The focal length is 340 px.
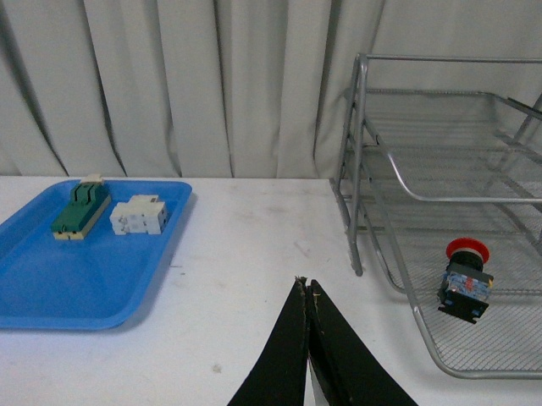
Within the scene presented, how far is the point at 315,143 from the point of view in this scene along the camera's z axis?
657 millimetres

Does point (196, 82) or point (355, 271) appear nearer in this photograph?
point (355, 271)

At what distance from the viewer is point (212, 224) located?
1.847 feet

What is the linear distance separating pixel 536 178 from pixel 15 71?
0.849 meters

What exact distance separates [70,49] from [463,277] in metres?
0.645

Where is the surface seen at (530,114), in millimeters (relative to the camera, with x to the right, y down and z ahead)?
(388, -140, 500)

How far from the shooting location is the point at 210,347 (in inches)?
14.50

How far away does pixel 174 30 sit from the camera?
0.524m

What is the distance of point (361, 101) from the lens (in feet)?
1.458

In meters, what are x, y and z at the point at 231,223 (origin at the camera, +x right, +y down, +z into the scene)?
(-0.065, 0.026, 0.566)

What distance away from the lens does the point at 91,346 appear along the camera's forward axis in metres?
0.365

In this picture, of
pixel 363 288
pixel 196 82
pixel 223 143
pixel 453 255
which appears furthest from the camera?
pixel 223 143

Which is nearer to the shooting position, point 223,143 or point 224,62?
point 224,62

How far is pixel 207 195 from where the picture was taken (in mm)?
644

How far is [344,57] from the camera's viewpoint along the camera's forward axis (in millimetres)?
554

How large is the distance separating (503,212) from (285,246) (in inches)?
15.57

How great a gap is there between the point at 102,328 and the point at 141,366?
5.9cm

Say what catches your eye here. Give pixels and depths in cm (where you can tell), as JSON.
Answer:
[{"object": "white block", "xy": [140, 216], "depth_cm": 52.1}, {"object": "green switch block", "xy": [80, 209], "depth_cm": 54.6}, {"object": "blue tray", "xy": [94, 288]}]
